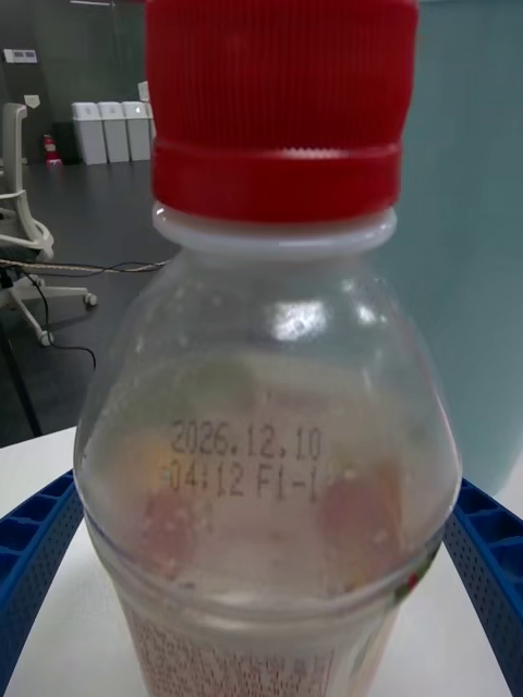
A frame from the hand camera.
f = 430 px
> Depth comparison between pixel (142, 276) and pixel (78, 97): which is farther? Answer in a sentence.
Of pixel (142, 276) and pixel (78, 97), the camera is farther from pixel (78, 97).
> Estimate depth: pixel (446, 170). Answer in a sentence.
Pixel (446, 170) appears at a camera distance of 0.14 meters.
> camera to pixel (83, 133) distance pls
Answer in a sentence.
Relative to the camera, pixel (83, 133) sits at a depth of 5.27 meters.
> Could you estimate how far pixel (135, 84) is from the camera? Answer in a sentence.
In camera coordinates, pixel (135, 84) has a depth of 5.58 meters.
